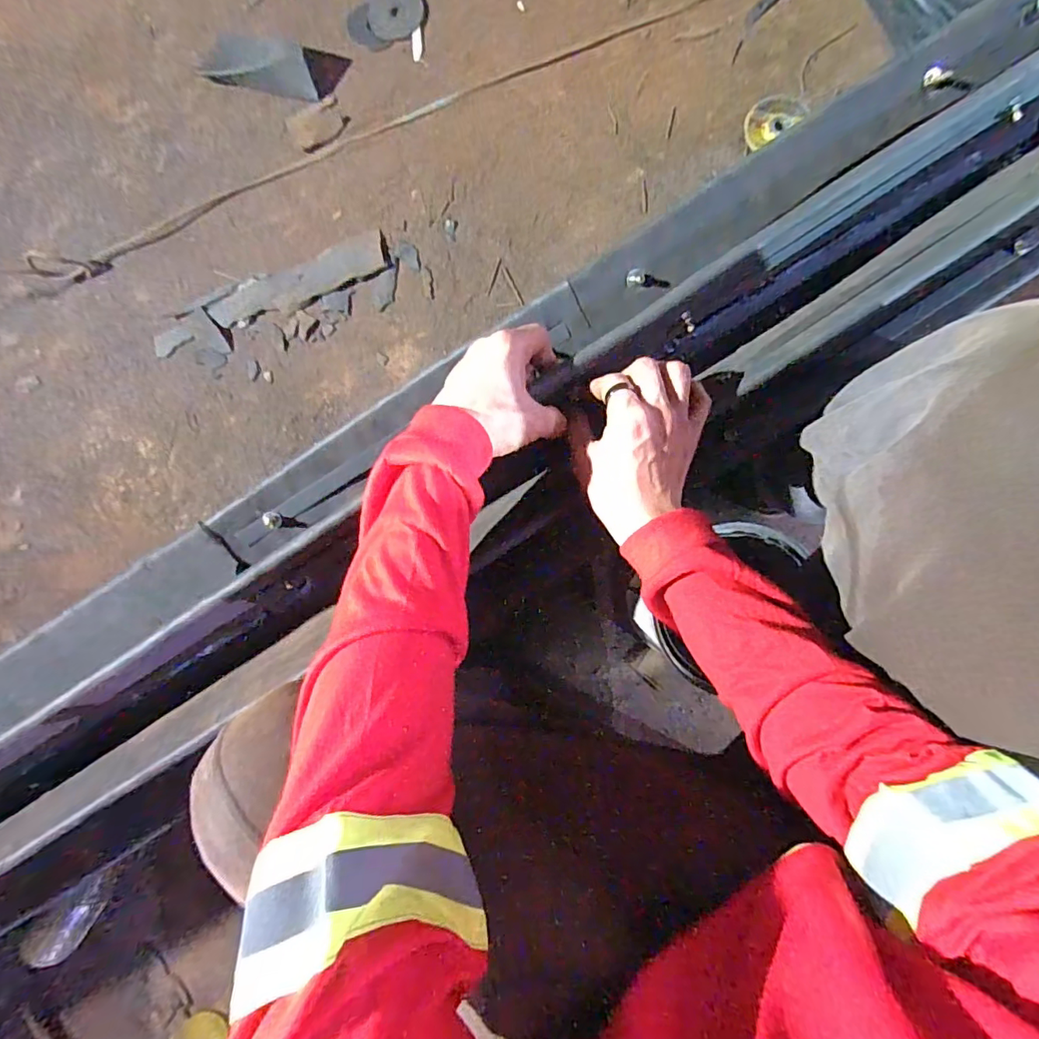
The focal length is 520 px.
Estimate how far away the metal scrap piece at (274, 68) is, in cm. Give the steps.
Edges: (206, 52), (340, 81)
Real size ≈ 20.3 cm
Size in the image = √((340 - 206)² + (81 - 52)²) = 137 px
Distance from the camera = focal length × real size / size in the image = 520 × 20.3 / 137 = 77.1 cm
